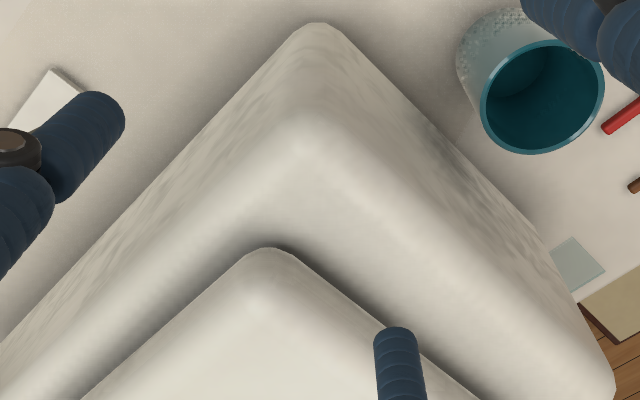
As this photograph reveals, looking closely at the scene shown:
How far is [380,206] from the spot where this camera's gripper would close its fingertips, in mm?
120

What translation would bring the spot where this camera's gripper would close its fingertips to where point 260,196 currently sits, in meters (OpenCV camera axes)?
(-0.037, 0.007, 0.115)

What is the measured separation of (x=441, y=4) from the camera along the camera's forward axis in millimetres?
431

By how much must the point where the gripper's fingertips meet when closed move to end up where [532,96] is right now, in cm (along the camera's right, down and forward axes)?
(16.2, -7.4, 27.7)

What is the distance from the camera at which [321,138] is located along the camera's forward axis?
0.883ft

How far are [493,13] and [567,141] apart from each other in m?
0.117

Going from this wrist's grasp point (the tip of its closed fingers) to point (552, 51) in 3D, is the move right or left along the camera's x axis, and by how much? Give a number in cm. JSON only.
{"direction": "right", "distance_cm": 17.3}

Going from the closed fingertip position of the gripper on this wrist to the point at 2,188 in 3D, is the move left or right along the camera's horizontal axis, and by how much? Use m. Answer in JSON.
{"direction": "left", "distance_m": 0.069}

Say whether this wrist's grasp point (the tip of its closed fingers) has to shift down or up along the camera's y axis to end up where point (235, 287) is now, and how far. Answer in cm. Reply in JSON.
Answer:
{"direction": "down", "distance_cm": 5.0}

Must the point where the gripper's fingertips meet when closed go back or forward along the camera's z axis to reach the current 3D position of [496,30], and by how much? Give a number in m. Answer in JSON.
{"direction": "forward", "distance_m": 0.226}

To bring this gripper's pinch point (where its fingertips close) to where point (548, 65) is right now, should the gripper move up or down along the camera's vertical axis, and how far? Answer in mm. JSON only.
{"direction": "up", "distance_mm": 98}

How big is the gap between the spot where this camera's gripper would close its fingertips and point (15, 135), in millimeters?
87

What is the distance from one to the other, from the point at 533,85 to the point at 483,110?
111 mm

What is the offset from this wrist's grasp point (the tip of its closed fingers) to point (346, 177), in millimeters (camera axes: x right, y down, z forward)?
(6, -2, 109)

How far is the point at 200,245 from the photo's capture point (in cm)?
29.9

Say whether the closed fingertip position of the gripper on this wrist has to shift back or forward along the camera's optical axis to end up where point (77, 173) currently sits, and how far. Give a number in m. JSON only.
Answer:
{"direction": "back", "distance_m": 0.038}

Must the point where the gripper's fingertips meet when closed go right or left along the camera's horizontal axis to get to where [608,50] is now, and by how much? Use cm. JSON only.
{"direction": "right", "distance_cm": 4.2}

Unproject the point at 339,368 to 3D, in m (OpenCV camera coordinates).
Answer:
(0.010, 0.083, 0.273)

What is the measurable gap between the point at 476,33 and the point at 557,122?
89 millimetres

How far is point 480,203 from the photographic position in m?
0.393
